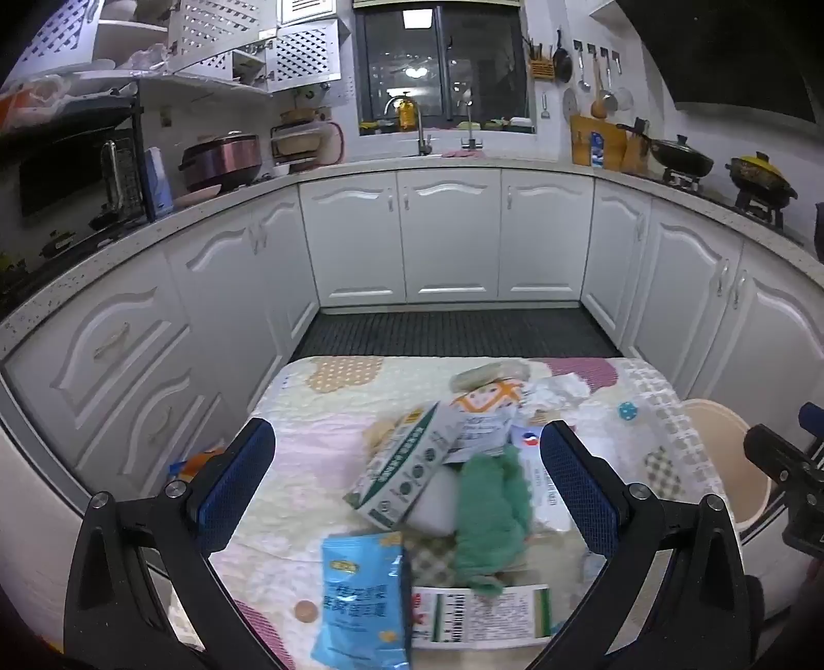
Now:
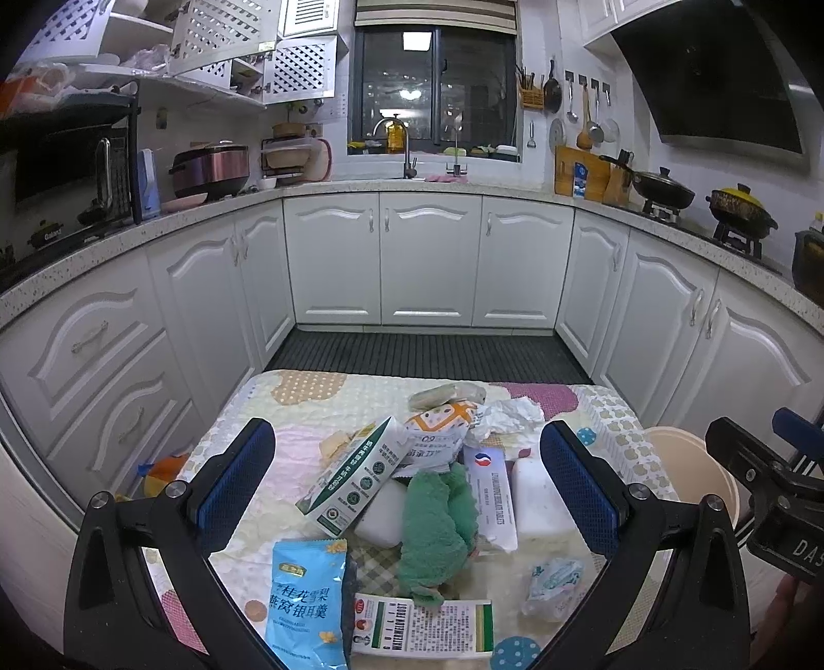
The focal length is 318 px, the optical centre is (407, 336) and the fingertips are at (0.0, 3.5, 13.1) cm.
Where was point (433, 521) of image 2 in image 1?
[489, 507]
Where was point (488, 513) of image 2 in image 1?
[540, 494]
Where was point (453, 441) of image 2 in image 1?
[502, 422]
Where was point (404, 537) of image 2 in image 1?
[459, 525]
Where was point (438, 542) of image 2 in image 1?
[496, 528]
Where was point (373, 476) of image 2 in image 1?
[424, 464]
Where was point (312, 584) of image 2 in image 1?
[366, 581]
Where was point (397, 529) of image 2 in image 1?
[451, 517]
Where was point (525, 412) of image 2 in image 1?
[571, 388]
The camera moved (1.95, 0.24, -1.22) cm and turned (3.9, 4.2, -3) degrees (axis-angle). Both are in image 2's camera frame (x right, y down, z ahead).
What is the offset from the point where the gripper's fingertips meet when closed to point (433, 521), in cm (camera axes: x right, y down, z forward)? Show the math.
In image 1: (489, 507)
Lens distortion: too large to triangulate
Estimated depth ≈ 20.9 cm
Right of the camera ≈ 1.9 cm
Down from the camera ≈ 13.8 cm
Offset = (right, down, depth) - fingertips = (1.9, 13.8, 20.9) - (0.0, 3.5, 13.1) = (1.9, 10.3, 7.8) cm
Between the fingers? no
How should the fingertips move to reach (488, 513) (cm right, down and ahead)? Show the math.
In image 1: (540, 494)
Lens distortion: too large to triangulate
Estimated depth ≈ 24.6 cm
Right of the camera ≈ 7.2 cm
Down from the camera ≈ 15.7 cm
Offset = (right, down, depth) - fingertips = (7.2, 15.7, 24.6) - (0.0, 3.5, 13.1) = (7.2, 12.2, 11.5) cm
Between the fingers? no
